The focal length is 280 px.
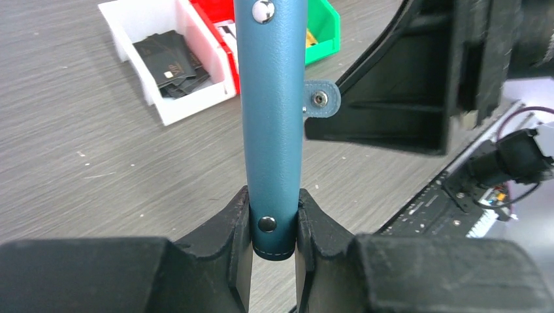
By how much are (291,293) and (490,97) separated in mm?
342

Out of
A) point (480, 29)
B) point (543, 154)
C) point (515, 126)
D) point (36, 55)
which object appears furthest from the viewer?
point (515, 126)

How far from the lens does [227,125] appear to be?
1.493 feet

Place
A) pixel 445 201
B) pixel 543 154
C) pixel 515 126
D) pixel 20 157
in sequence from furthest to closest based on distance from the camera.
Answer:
1. pixel 515 126
2. pixel 445 201
3. pixel 543 154
4. pixel 20 157

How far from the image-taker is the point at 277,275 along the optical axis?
392mm

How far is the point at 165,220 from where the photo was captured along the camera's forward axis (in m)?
0.377

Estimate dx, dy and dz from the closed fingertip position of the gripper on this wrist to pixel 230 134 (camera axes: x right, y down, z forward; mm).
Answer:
(-72, -57, 302)

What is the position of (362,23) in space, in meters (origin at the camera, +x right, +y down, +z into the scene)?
(0.200, -0.313, 0.650)

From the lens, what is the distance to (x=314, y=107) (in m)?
0.121

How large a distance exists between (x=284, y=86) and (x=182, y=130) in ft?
1.232

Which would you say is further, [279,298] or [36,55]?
[36,55]

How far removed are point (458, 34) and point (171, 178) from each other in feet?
1.213

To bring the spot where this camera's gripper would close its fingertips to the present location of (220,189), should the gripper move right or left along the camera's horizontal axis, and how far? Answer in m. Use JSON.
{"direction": "left", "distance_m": 0.080}

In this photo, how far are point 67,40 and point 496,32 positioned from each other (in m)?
0.538

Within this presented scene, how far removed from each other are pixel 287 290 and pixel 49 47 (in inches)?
19.66

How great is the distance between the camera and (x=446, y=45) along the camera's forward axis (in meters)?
0.129

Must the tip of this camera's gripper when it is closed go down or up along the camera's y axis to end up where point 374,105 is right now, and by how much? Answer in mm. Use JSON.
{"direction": "up", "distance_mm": 46}

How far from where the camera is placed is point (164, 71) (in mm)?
438

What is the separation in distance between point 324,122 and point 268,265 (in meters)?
0.286

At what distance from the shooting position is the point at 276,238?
11.3cm

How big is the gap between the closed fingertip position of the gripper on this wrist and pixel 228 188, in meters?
0.279

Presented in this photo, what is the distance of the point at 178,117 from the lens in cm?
40.6

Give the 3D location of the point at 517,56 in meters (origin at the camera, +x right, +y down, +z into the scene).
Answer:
(0.119, -0.050, 0.137)

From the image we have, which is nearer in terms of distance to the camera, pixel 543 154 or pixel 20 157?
pixel 20 157

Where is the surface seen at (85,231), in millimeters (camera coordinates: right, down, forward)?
(-237, 90, 346)

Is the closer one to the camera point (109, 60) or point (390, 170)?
point (109, 60)

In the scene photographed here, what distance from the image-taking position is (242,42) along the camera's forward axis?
0.271 feet
